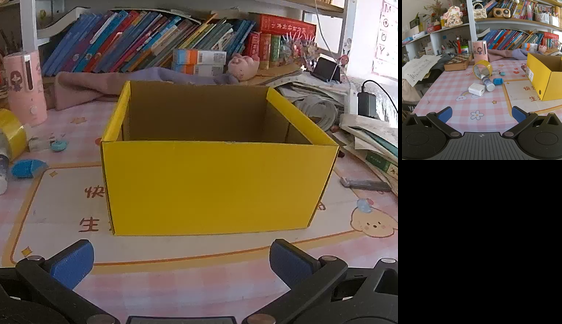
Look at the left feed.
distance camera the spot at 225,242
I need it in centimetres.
~30.1 cm
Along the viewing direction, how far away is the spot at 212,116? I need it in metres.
~0.457 m
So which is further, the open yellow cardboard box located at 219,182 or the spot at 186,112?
the spot at 186,112
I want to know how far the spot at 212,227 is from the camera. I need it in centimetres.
~29.9 cm
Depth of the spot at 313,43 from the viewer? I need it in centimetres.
~82.3 cm
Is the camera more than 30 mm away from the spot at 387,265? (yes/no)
yes
